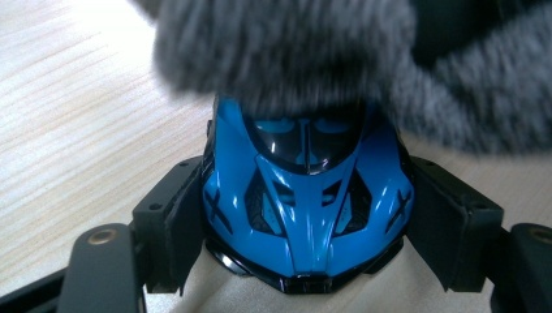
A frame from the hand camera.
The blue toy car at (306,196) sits 0.076 m from the camera.
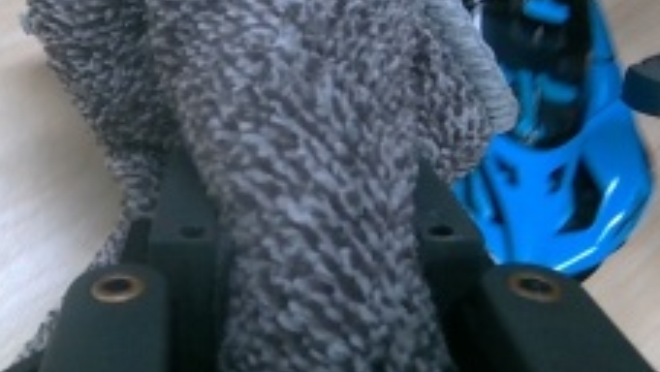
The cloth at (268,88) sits 0.070 m from the camera.
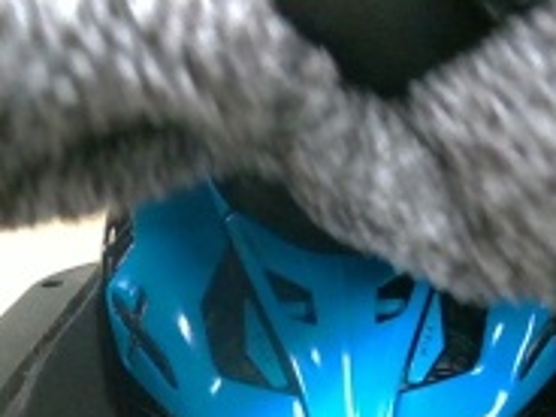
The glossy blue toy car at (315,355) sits 0.076 m from the camera.
